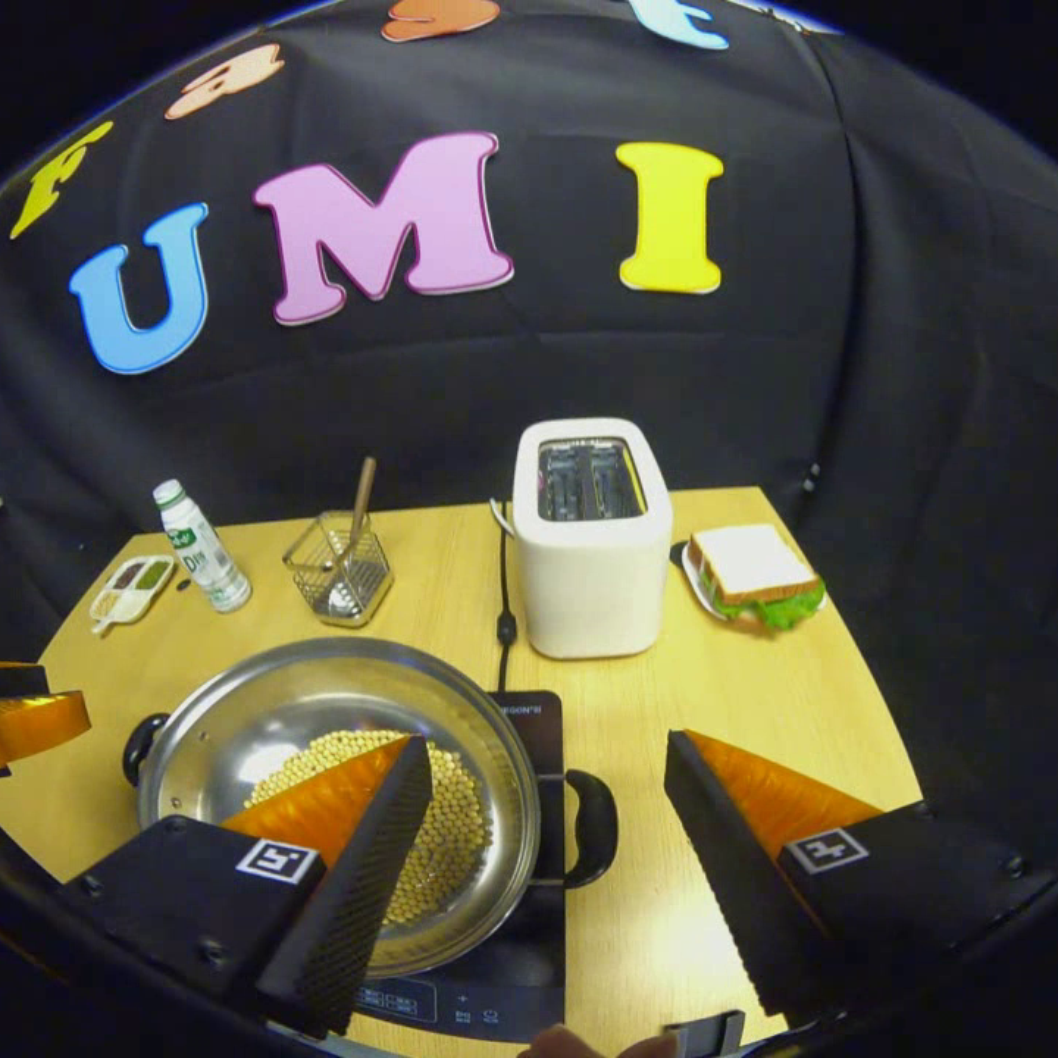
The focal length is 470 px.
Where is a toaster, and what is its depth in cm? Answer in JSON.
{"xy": [588, 479], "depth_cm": 40.7}
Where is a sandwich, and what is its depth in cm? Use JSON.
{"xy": [757, 582], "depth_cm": 41.5}
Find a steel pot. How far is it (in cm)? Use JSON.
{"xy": [313, 688], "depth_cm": 27.9}
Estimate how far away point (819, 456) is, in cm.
81.6
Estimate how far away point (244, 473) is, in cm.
74.0
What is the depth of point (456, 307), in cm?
60.7
